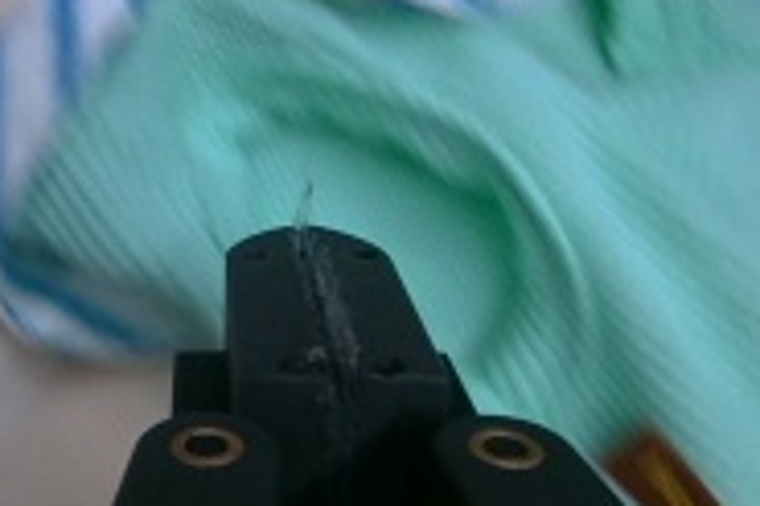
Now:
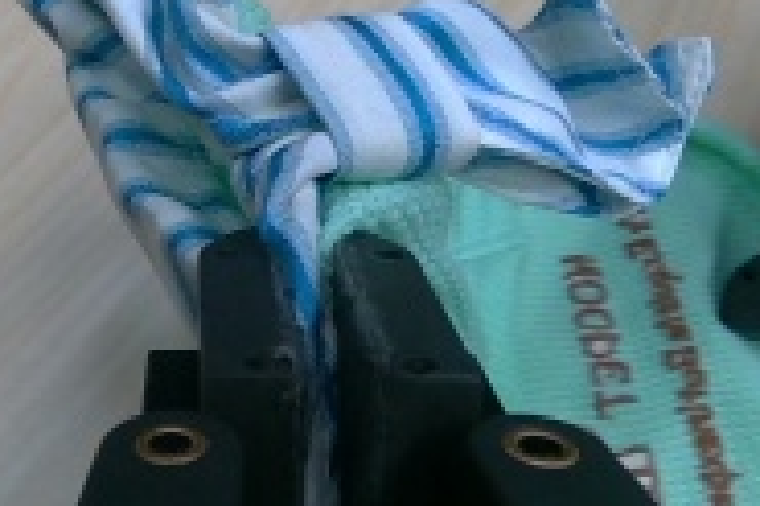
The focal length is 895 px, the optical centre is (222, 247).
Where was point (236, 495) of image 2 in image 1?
on the gripper
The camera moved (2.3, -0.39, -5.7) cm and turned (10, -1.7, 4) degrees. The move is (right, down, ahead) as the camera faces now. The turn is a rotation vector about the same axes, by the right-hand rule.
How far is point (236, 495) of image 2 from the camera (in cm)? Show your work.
Same point in image 1: it moves with the camera, so can't triangulate
Depth by eye: about 6.5 cm
